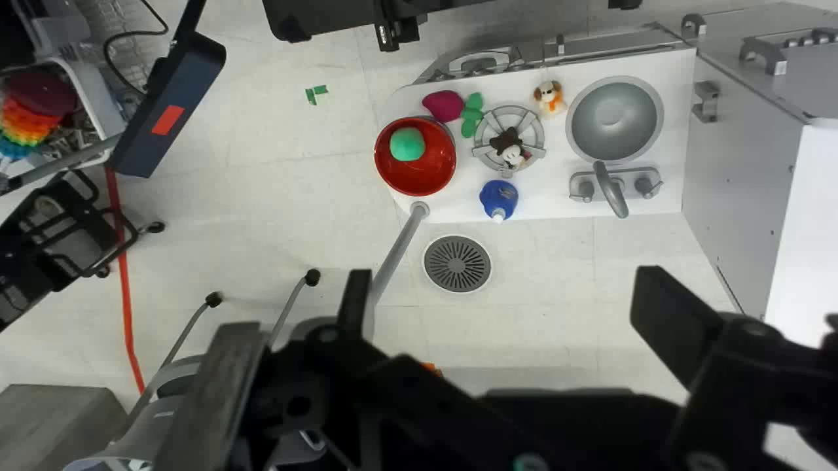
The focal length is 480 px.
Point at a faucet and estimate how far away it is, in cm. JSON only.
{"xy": [609, 184], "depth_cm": 77.9}
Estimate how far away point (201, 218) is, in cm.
181.4
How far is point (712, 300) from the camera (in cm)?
152.6
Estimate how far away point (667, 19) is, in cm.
116.7
